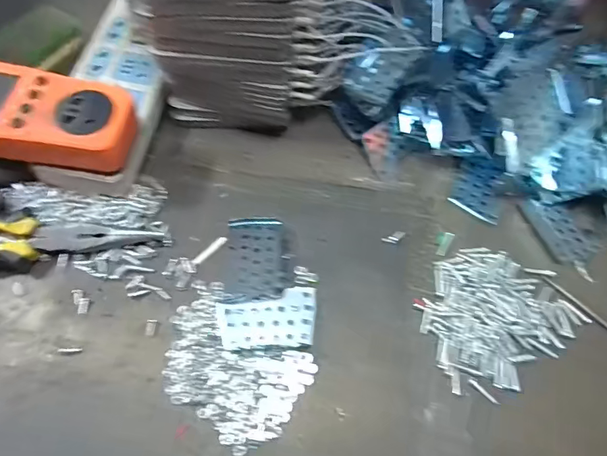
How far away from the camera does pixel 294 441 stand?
0.295 metres

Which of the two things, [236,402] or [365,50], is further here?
[365,50]

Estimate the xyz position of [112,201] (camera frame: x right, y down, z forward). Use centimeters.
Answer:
(-15.7, -2.1, 35.8)

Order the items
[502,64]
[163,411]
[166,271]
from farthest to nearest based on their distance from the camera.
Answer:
1. [502,64]
2. [166,271]
3. [163,411]

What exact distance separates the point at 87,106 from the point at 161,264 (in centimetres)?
13.0

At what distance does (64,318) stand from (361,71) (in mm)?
310

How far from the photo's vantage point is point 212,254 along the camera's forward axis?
35.0 centimetres

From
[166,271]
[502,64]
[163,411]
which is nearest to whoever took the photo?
[163,411]

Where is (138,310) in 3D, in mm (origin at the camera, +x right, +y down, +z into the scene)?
(-124, 62, 329)

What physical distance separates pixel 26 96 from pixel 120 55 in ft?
0.342

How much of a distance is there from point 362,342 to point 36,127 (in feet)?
0.929

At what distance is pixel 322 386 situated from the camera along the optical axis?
31.1cm

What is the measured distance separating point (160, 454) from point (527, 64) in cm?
43.6

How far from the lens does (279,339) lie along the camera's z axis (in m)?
0.316

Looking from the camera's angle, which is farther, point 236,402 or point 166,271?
point 166,271

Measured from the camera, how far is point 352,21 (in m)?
0.349

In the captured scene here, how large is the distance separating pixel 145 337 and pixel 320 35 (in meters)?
0.266

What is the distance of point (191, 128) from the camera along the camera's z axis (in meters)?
0.409

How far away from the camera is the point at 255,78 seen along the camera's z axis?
1.158 ft

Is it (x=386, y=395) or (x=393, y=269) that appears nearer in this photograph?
(x=386, y=395)

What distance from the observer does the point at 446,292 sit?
0.343 meters

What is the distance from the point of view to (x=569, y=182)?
0.361 m

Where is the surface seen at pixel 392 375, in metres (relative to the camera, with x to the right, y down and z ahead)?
(0.065, 0.108, 0.318)
